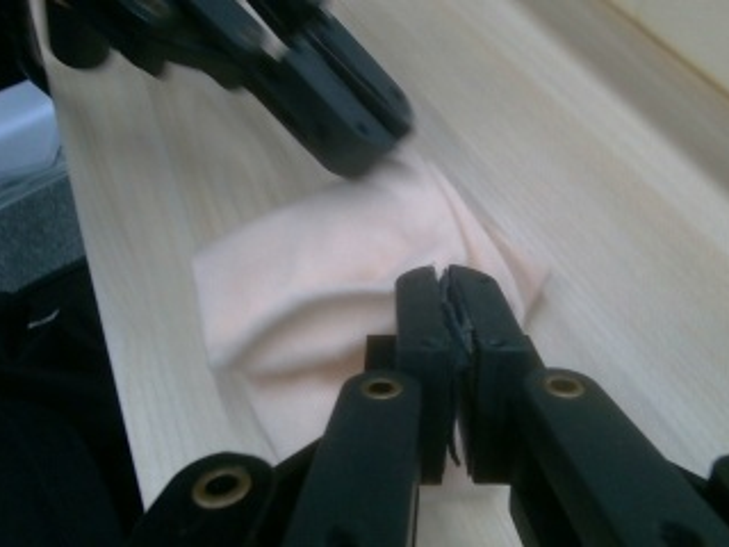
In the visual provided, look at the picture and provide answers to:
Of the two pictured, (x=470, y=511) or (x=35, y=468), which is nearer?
(x=470, y=511)

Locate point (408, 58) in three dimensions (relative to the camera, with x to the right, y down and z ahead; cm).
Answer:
(2.0, -9.6, 22.0)

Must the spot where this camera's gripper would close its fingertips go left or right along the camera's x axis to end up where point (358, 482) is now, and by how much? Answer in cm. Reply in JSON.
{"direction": "left", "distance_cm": 1.7}

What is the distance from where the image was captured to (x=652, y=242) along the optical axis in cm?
15.6

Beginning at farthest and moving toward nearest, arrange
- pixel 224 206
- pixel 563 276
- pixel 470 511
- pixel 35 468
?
1. pixel 35 468
2. pixel 224 206
3. pixel 563 276
4. pixel 470 511

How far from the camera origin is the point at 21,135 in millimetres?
1153

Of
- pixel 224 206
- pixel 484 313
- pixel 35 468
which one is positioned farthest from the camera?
pixel 35 468

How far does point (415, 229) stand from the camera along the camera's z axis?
15.3 centimetres

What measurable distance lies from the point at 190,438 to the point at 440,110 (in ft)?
0.499

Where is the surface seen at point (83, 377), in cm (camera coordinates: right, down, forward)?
(-14.0, 5.2, 25.5)

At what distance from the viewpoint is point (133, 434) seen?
6.35 inches

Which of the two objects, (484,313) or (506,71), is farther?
(506,71)

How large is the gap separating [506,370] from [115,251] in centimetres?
17.6

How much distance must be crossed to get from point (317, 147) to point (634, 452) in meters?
0.113

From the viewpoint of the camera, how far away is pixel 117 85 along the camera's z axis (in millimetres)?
250

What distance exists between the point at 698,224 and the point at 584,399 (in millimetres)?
129

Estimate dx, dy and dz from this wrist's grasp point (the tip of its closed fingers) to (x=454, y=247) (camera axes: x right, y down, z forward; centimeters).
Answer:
(1.1, -1.4, 3.5)

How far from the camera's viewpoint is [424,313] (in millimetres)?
81

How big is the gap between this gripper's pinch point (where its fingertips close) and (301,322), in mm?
41

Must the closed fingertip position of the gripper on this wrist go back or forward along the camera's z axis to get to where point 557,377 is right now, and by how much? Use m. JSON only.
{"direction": "back", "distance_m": 0.045}

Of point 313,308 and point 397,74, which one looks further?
point 397,74

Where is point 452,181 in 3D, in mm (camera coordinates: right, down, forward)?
(33, -35, 184)

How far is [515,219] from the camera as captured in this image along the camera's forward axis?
170 millimetres

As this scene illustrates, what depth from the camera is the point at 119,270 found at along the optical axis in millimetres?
194

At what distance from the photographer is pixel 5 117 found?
117.1 centimetres

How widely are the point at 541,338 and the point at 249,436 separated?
93 mm

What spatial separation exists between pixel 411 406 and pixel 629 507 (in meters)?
0.027
